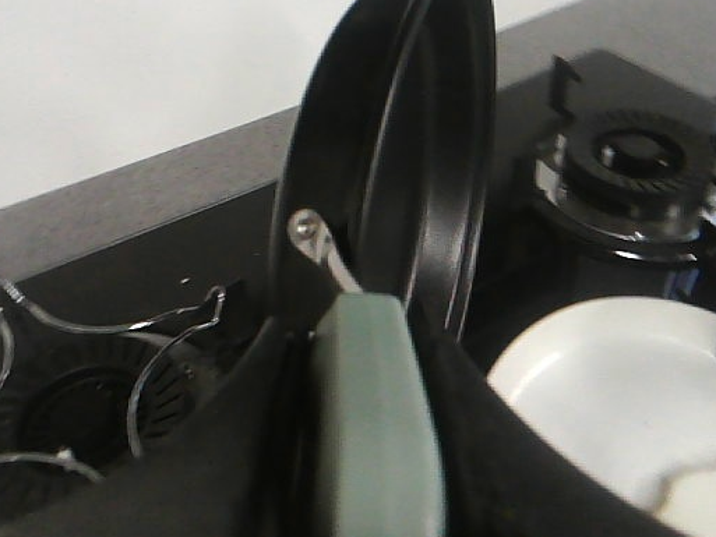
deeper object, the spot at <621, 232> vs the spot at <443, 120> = the spot at <621, 232>
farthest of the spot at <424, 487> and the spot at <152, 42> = the spot at <152, 42>
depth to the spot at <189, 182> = 591 millimeters
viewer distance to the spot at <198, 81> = 582 millimeters
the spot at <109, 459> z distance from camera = 358 millimeters
